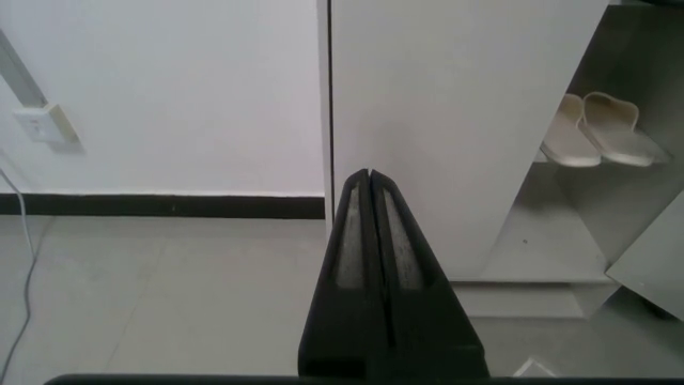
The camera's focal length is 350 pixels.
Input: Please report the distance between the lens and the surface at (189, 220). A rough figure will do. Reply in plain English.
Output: Seen from the camera, the surface at (189, 220) lies at a depth of 0.85 m.
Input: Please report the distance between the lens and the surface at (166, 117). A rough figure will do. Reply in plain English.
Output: Seen from the camera, the surface at (166, 117) lies at a depth of 0.67 m.
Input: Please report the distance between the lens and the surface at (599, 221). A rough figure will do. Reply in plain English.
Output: Seen from the camera, the surface at (599, 221) lies at a depth of 0.61 m.
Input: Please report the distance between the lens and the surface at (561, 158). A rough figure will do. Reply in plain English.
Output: Seen from the camera, the surface at (561, 158) lies at a depth of 0.46 m.
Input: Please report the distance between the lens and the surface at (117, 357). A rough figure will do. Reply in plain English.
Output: Seen from the camera, the surface at (117, 357) lies at a depth of 0.63 m.
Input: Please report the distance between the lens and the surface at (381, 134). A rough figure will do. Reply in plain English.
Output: Seen from the camera, the surface at (381, 134) lies at a depth of 0.38 m.
